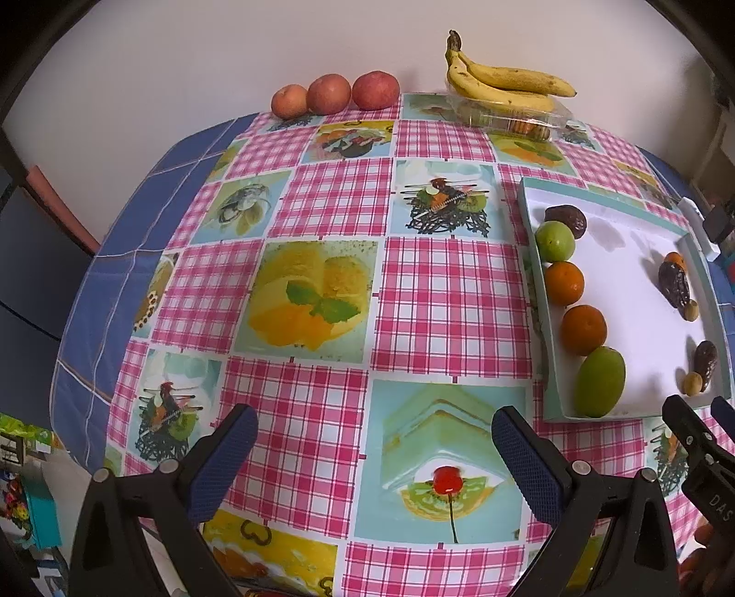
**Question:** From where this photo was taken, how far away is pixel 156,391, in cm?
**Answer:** It's 20.4 cm away.

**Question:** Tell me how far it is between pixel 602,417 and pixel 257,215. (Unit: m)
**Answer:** 0.360 m or so.

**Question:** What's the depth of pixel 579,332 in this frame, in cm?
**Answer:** It's about 15.4 cm away.

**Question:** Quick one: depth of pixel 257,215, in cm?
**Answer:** Somewhere near 27.4 cm.

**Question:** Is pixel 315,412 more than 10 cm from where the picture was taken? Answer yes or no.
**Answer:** Yes.

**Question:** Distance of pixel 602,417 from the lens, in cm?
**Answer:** Around 13.1 cm.

